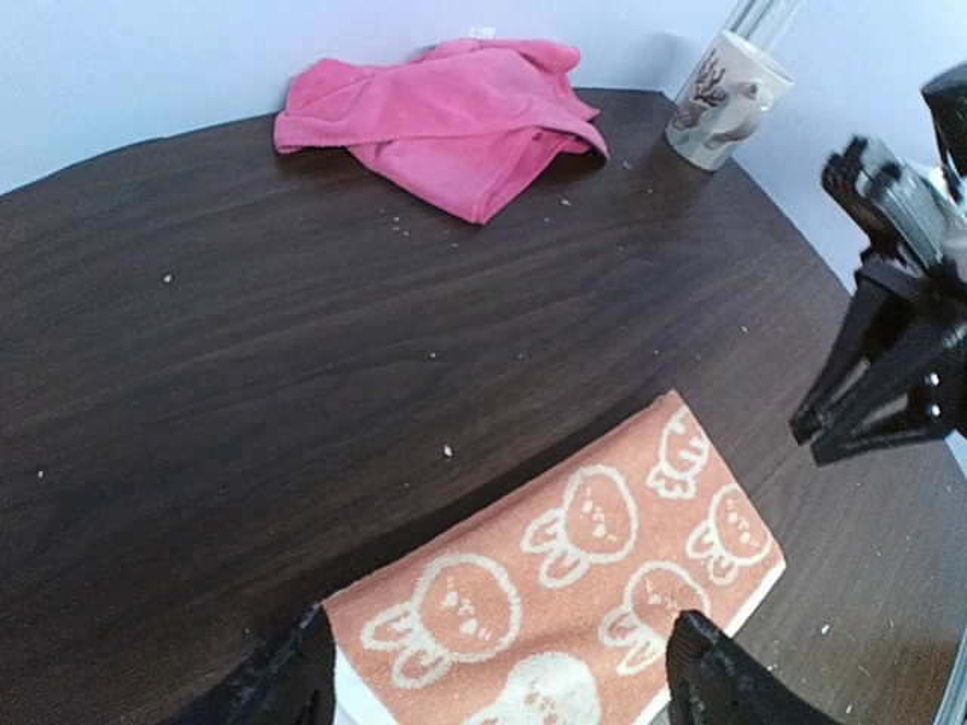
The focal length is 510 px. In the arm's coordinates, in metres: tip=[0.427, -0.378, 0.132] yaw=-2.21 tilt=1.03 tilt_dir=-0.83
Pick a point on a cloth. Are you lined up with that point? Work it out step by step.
Cloth: pixel (535, 612)
Going straight down, the gripper lands at: (417, 653)
Gap right in the image ≈ 0.051 m
Gap up in the image ≈ 0.020 m
Image right, in the arm's axes = (cos(yaw), sin(yaw)) = (cos(-2.21), sin(-2.21)) = (-0.597, -0.803)
Image up, in the arm's axes = (-sin(yaw), cos(yaw)) = (0.803, -0.597)
Move = gap right · image right + gap up · image up = 0.051 · (-0.597, -0.803) + 0.020 · (0.803, -0.597) = (-0.014, -0.053) m
Goal = tip + move = (0.427, -0.378) + (-0.014, -0.053) = (0.413, -0.431) m
Distance to move = √((-0.014)² + (-0.053)²) = 0.055 m
Lined up (within 0.02 m)? 0.055 ≥ 0.02, so no
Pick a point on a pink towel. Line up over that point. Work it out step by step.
Pink towel: pixel (461, 124)
Going straight down, the gripper lands at: (417, 653)
Gap right in the image ≈ -0.007 m (measured in the arm's xy plane; from this camera angle, the point appears right of the landing spot)
Gap up in the image ≈ 0.320 m
Image right, in the arm's axes = (cos(yaw), sin(yaw)) = (cos(-2.21), sin(-2.21)) = (-0.597, -0.803)
Image up, in the arm's axes = (-sin(yaw), cos(yaw)) = (0.803, -0.597)
Move = gap right · image right + gap up · image up = -0.007 · (-0.597, -0.803) + 0.320 · (0.803, -0.597) = (0.261, -0.185) m
Goal = tip + move = (0.427, -0.378) + (0.261, -0.185) = (0.688, -0.563) m
Distance to move = √(0.261² + (-0.185)²) = 0.320 m
Lined up to begin with (within 0.02 m)? 0.320 ≥ 0.02, so no
